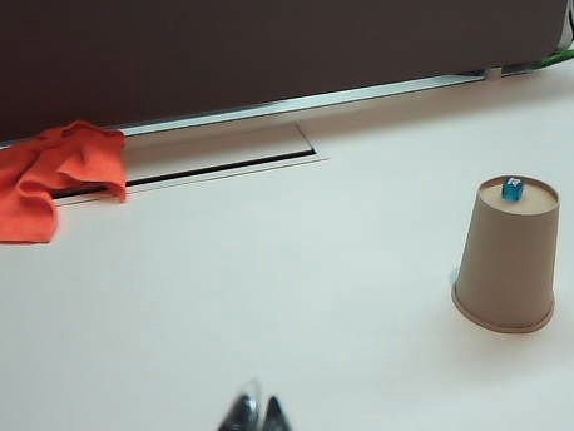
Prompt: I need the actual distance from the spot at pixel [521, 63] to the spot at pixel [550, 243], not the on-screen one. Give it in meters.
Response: 0.519

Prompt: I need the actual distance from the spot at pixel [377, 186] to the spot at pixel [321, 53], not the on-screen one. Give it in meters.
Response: 0.224

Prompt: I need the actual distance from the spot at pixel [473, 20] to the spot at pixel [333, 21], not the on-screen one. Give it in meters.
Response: 0.197

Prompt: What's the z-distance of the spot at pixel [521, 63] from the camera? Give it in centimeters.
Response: 80.6

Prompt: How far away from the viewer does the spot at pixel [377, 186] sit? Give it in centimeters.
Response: 58.3

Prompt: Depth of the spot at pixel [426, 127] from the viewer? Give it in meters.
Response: 0.694

